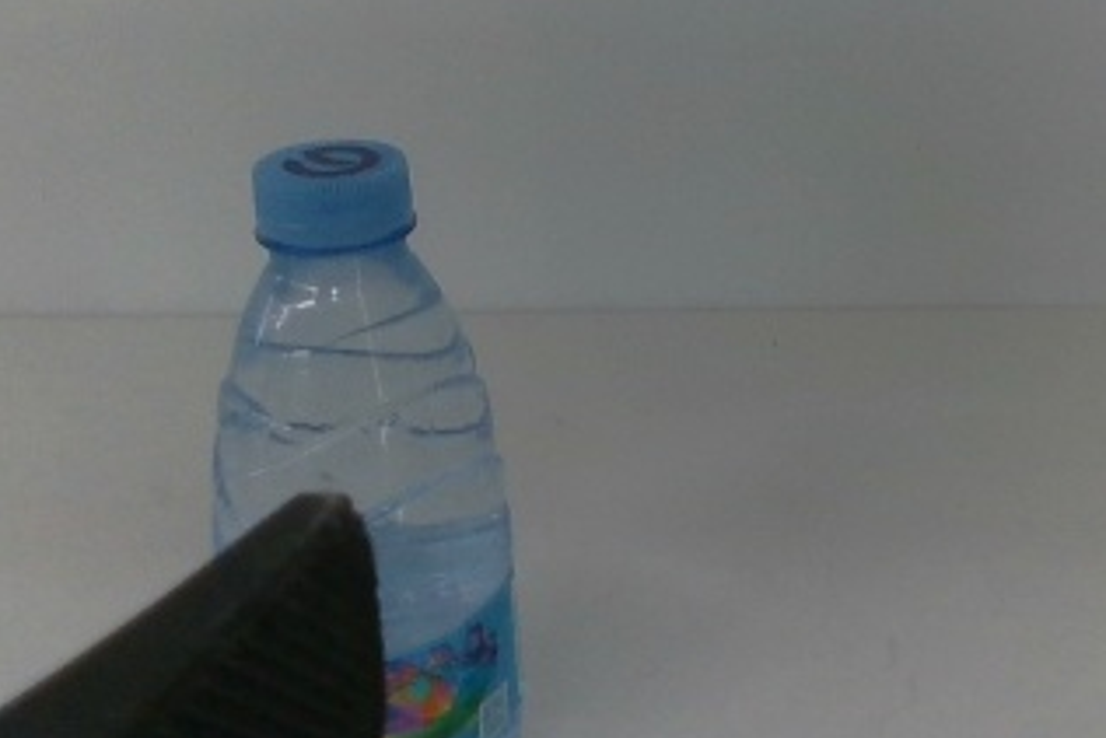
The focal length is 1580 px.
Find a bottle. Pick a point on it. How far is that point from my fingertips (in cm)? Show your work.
Where the fingertips would meet: at (856, 627), depth ≈ 11.9 cm
Bottle: at (355, 414), depth ≈ 32.3 cm
Ahead = object depth − fingertip depth = 32.3 − 11.9 = 20.4 cm
Right of the fingertips ≈ -9.0 cm
Down from the fingertips ≈ 1.2 cm
Total distance = √(ahead² + right² + down²) = √(20.4² + (-9.0)² + 1.2²) = 22.3 cm
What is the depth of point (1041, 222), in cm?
64.4
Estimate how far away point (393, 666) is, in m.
0.337
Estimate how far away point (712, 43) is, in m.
0.610
